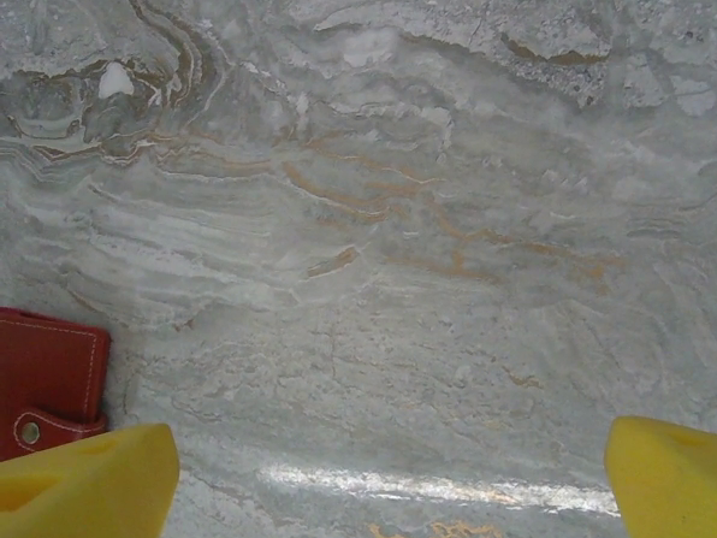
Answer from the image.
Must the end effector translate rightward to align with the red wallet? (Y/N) N
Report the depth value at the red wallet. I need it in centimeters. In this image, the depth of the red wallet is roughly 22.6cm.
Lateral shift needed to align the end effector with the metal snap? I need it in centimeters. The TCP must translate sideways to align with the metal snap, by 17.1cm to the left.
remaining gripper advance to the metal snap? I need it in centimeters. Moving straight along its axis, the tool tip reaches the level of the metal snap after 9.9cm.
